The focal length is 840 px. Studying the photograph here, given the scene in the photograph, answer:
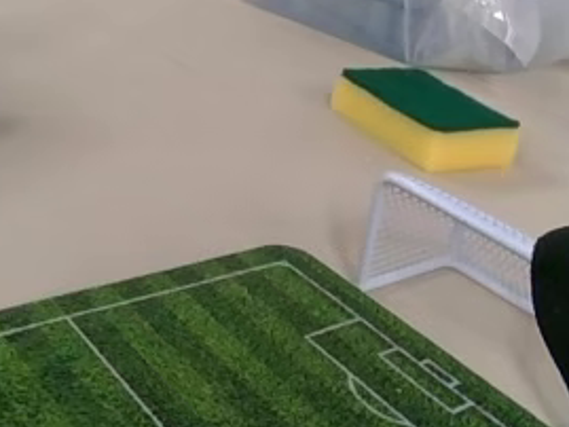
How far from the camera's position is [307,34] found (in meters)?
0.738

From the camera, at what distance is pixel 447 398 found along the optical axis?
0.294 metres

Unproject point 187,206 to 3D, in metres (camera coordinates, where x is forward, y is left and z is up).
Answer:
(0.393, 0.047, 0.004)

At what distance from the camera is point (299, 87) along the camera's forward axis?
0.594 m

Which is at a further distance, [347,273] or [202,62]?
[202,62]

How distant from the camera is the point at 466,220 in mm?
303

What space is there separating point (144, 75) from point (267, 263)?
25.4 centimetres

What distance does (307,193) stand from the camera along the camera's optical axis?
433 millimetres

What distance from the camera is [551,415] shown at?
29.7 centimetres

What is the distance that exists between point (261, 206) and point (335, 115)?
164mm

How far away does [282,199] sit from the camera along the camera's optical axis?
0.419 metres

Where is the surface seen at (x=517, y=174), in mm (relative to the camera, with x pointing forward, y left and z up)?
(515, -140, 24)

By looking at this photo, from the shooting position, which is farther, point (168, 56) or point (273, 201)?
point (168, 56)

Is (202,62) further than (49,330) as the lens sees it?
Yes

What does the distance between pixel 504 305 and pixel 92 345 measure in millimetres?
178

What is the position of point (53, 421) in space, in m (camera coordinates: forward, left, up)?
(0.248, 0.070, -0.063)

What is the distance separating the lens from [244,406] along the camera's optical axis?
271 mm

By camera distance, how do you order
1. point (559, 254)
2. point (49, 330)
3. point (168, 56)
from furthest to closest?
point (168, 56), point (49, 330), point (559, 254)

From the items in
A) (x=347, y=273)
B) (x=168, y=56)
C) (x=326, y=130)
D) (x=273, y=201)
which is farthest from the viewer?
(x=168, y=56)

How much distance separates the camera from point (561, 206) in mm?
480

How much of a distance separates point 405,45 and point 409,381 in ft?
1.493

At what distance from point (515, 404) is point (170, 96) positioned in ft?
1.036

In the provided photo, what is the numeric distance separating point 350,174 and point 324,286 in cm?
13.0
